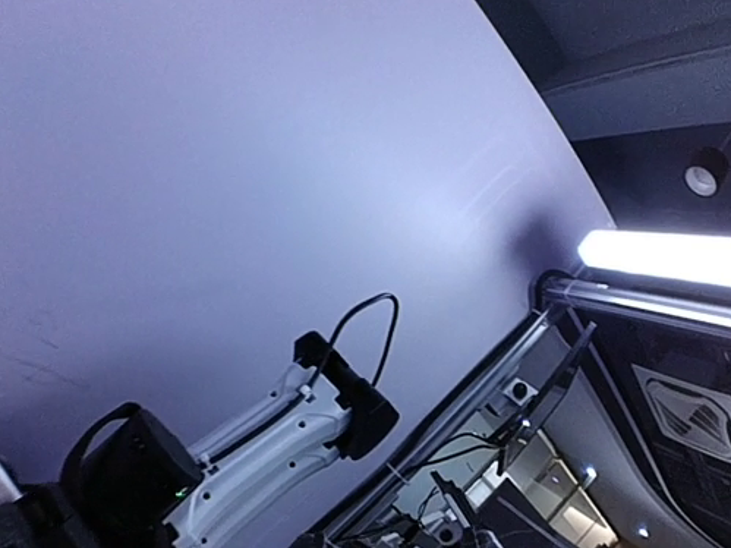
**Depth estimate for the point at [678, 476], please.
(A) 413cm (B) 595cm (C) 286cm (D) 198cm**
A

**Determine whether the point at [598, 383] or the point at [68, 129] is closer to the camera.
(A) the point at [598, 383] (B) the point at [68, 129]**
B

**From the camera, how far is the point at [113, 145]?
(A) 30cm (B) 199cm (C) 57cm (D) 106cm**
C

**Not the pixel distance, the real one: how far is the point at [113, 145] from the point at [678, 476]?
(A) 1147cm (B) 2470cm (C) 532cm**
C

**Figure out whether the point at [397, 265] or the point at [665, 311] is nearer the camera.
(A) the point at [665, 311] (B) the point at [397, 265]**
A

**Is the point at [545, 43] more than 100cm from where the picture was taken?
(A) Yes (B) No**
A

